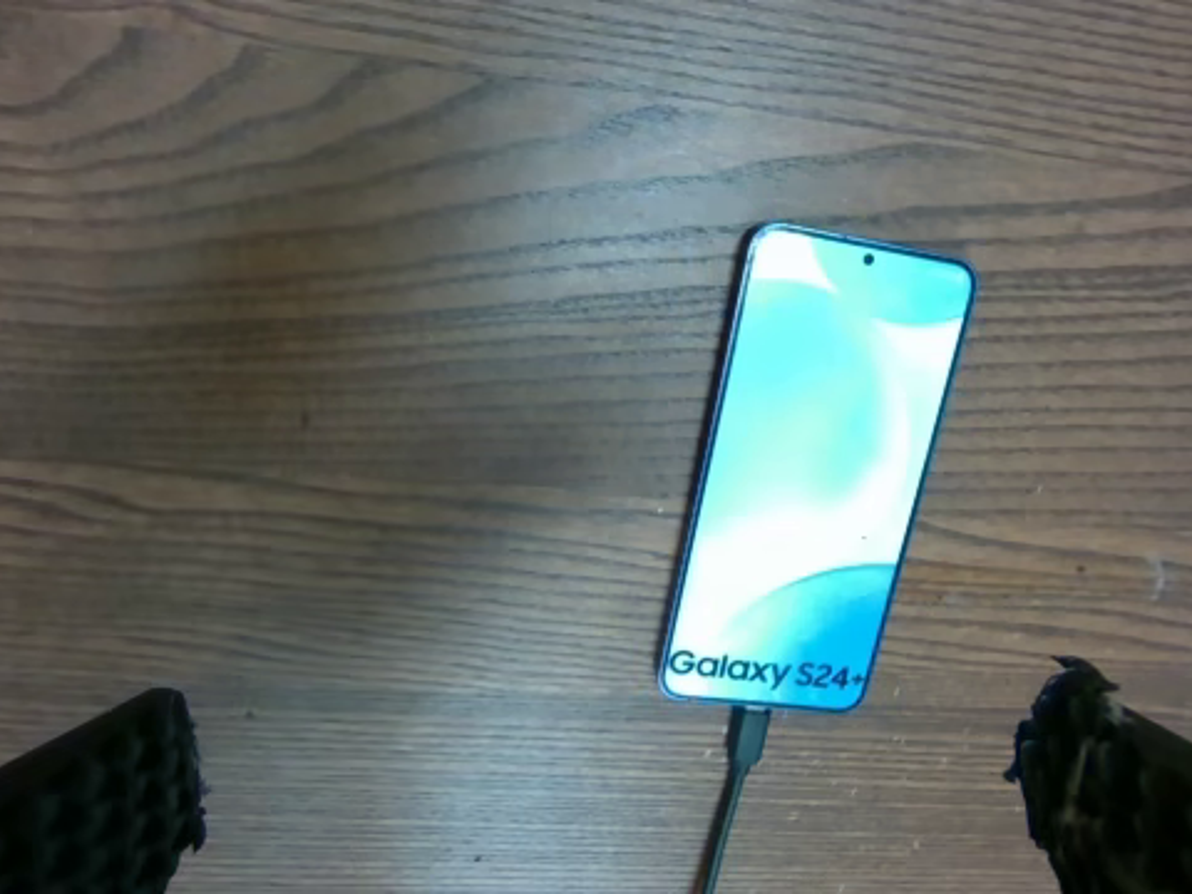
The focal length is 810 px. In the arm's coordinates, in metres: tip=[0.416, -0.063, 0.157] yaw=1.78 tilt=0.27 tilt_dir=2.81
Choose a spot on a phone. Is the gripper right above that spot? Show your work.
Phone: pixel (850, 309)
Going straight down, the gripper lands at: (513, 443)
Error right in the picture ≈ 0.103 m
Error up in the picture ≈ 0.042 m
Picture right, in the arm's axes = (cos(yaw), sin(yaw)) = (cos(1.78), sin(1.78)) = (-0.208, 0.978)
Picture up, in the arm's axes = (-sin(yaw), cos(yaw)) = (-0.978, -0.208)
Move = error right × picture right + error up × picture up = 0.103 × (-0.208, 0.978) + 0.042 × (-0.978, -0.208) = (-0.062, 0.092) m
Goal = tip + move = (0.416, -0.063) + (-0.062, 0.092) = (0.354, 0.029) m
Distance to move = √((-0.062)² + 0.092²) = 0.111 m
Lined up (within 0.02 m)? 0.111 ≥ 0.02, so no
